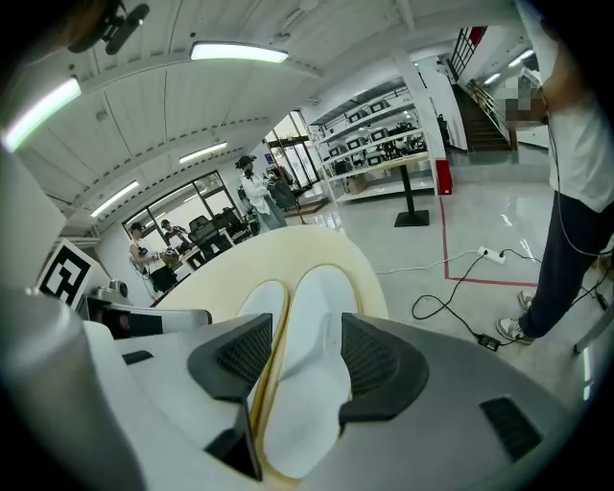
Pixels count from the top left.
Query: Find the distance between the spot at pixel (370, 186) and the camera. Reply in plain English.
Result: The distance between the lens and the spot at pixel (370, 186) is 112.7 in.
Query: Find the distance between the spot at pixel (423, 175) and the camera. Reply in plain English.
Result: The distance between the lens and the spot at pixel (423, 175) is 84.6 in.
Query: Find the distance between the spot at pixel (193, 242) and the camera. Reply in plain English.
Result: The distance between the lens and the spot at pixel (193, 242) is 80.2 in.
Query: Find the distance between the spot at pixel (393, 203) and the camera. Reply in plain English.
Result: The distance between the lens and the spot at pixel (393, 203) is 84.3 in.
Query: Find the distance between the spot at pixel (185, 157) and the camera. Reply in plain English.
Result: The distance between the lens and the spot at pixel (185, 157) is 91.6 in.
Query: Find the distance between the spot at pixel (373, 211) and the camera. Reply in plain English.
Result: The distance between the lens and the spot at pixel (373, 211) is 87.8 in.
